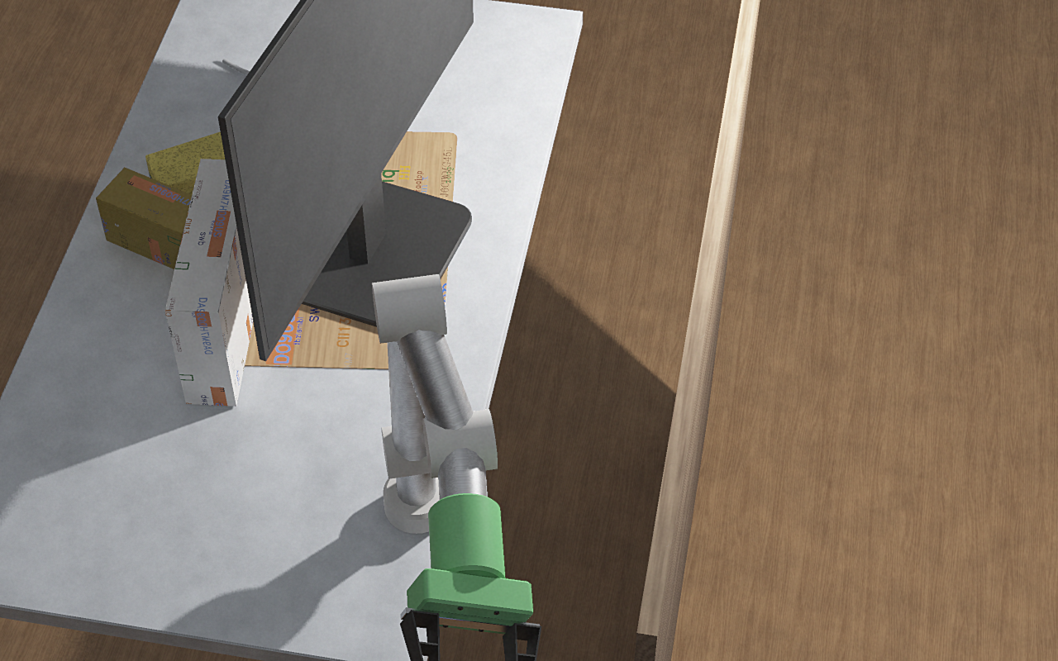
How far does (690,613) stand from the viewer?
309.0 cm

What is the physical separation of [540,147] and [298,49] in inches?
24.63

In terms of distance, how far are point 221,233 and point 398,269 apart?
26.3 centimetres

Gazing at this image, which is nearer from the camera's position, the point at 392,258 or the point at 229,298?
the point at 229,298

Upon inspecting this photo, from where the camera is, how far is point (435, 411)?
1730mm

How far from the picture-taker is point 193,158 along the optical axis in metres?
2.417

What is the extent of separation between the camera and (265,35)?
261.7 cm

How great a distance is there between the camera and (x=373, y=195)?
7.478 feet

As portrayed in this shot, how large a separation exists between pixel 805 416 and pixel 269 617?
1.533 meters

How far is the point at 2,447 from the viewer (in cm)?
217.0

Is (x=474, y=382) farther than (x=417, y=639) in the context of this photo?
Yes

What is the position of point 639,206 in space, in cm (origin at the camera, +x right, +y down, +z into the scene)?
(21.4, -24.1, 366.9)

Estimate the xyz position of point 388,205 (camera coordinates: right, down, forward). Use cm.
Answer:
(-17.8, -15.9, 239.7)

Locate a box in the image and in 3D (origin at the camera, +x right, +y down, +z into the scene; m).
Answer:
(210, 295), at (-0.352, -0.039, 2.090)

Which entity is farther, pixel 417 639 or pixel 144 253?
pixel 144 253

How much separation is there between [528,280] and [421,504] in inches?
59.07

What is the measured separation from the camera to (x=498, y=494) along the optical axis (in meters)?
3.238

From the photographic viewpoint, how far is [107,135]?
12.431 feet
